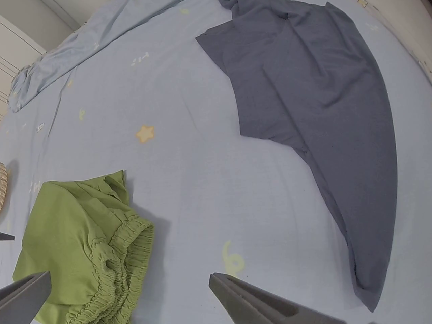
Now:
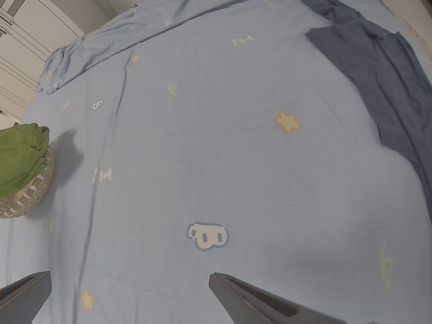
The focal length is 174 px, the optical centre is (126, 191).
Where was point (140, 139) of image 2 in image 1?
[56, 158]
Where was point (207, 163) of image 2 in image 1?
[86, 175]
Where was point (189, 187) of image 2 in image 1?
hidden
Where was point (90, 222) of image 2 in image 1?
[27, 222]
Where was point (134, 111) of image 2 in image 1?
[57, 134]
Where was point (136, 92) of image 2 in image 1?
[62, 116]
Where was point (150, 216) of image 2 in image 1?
hidden
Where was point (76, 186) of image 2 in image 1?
[21, 196]
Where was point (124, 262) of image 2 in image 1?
hidden
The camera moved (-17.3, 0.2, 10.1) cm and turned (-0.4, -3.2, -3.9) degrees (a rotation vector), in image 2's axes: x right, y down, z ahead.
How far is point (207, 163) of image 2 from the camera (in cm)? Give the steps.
Match in image 1: (86, 175)
Lens distortion: too large to triangulate
Estimated depth ~ 23.8 cm
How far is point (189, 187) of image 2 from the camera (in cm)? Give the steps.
Match in image 1: hidden, so can't triangulate
Estimated depth ~ 24.3 cm
